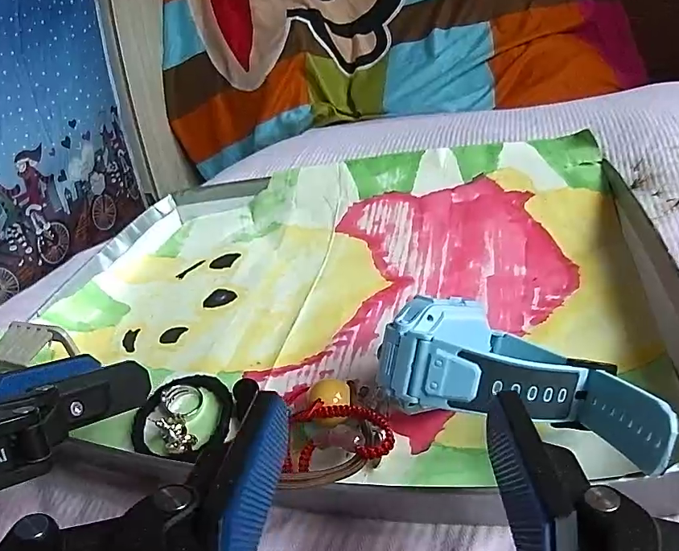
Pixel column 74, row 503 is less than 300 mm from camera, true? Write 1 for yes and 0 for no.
1
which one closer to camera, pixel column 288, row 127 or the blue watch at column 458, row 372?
the blue watch at column 458, row 372
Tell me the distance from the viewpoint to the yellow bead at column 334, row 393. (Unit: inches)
6.9 in
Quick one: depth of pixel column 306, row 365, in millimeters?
234 mm
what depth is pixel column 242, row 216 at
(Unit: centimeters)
38.6 cm
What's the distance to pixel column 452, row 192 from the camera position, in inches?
12.6 in
